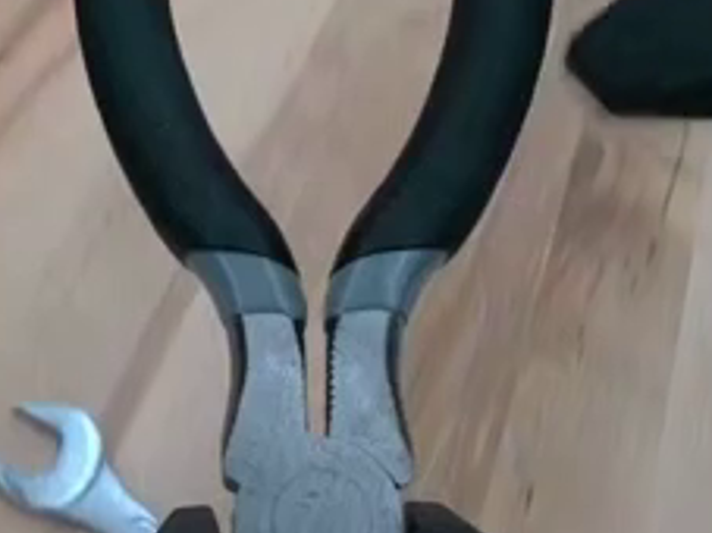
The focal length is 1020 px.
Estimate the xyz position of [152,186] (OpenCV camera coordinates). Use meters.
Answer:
(-0.021, -0.008, 0.104)

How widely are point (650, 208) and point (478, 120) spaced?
0.237 meters

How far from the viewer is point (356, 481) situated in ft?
0.317

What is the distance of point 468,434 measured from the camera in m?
0.265

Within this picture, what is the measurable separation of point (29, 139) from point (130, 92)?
6.68 inches

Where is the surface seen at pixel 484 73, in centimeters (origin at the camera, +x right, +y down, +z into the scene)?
(1.3, -1.9, 11.0)

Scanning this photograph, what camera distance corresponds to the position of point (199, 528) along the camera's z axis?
0.096 meters

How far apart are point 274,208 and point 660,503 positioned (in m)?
0.129

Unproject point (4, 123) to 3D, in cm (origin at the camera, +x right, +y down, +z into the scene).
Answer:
(-9.3, -3.8, 26.3)

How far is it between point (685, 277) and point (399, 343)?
23.8 cm

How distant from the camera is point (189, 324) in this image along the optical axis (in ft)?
0.826

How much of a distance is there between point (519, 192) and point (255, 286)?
8.81 inches

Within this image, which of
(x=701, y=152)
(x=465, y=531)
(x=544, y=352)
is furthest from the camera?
(x=701, y=152)

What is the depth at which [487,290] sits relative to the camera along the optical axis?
29.2 cm

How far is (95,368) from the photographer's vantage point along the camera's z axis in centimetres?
23.6

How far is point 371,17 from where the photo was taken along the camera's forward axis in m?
0.333

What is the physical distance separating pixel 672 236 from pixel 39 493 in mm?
210

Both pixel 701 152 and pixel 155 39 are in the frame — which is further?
pixel 701 152

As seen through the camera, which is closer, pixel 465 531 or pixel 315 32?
pixel 465 531

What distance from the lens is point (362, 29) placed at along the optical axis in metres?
0.328

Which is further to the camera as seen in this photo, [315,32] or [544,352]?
[315,32]

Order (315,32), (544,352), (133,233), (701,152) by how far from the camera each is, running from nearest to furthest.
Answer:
(133,233) < (544,352) < (315,32) < (701,152)

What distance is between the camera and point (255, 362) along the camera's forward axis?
9.8 centimetres
